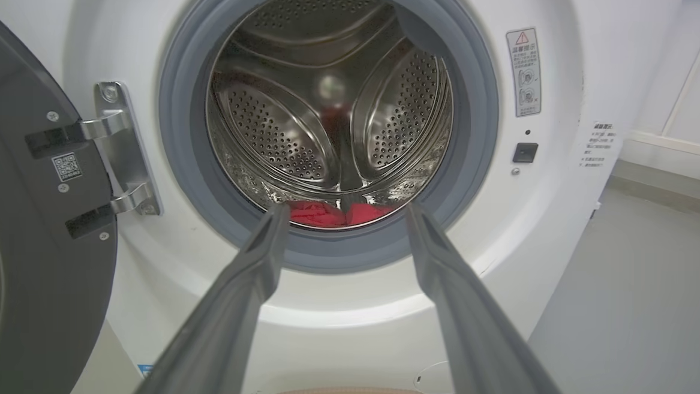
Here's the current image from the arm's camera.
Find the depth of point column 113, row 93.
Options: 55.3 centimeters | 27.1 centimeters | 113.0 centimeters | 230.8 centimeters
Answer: 27.1 centimeters
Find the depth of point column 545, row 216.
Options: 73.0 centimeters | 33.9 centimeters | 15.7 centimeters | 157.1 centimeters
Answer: 33.9 centimeters
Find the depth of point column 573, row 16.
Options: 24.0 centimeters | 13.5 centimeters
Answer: 24.0 centimeters
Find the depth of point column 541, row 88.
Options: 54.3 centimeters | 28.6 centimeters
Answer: 28.6 centimeters
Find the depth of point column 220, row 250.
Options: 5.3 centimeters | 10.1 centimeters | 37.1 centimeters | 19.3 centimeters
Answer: 37.1 centimeters
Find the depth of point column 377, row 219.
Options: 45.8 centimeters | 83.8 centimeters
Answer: 45.8 centimeters
